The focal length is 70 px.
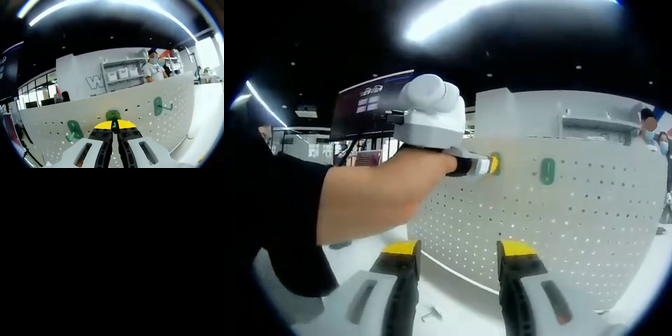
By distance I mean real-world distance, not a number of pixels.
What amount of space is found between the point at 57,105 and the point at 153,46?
146.70 inches

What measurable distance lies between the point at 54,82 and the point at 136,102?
380.2 centimetres

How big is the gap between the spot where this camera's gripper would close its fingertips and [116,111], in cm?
1.1

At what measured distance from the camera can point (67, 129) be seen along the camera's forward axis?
0.348 ft

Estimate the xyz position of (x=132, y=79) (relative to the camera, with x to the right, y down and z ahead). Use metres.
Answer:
(0.718, -0.227, 2.695)

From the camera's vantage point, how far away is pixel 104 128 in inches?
3.19

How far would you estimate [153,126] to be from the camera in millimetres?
138

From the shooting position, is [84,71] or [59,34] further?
[84,71]

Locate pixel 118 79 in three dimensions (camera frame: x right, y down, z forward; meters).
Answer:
(0.132, -0.194, 2.114)

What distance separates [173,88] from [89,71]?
2587mm

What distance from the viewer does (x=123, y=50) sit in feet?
8.71

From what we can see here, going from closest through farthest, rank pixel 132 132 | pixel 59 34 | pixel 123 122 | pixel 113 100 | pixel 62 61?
pixel 132 132 < pixel 123 122 < pixel 113 100 < pixel 59 34 < pixel 62 61

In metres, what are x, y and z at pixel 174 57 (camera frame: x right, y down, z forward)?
(3.405, -1.602, 2.903)

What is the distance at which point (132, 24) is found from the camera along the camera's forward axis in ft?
5.24

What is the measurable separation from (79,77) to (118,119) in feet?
8.50

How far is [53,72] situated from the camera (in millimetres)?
2655

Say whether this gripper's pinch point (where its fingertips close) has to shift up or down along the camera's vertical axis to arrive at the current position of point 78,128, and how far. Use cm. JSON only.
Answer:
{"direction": "down", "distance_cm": 3.0}

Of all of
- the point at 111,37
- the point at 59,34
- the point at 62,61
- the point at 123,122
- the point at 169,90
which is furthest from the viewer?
the point at 62,61

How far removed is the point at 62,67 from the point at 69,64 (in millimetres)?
319

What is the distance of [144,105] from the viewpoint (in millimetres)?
134

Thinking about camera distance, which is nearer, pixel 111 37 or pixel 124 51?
pixel 111 37

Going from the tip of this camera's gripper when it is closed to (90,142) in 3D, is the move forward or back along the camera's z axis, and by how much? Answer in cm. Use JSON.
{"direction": "back", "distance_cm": 7.4}

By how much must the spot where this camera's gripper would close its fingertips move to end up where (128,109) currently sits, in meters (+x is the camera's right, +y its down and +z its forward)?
(0.030, -0.007, 0.004)

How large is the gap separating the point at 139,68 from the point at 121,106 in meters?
2.94

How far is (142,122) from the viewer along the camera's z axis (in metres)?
0.13

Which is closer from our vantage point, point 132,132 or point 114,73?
point 132,132

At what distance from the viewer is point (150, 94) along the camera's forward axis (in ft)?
0.45
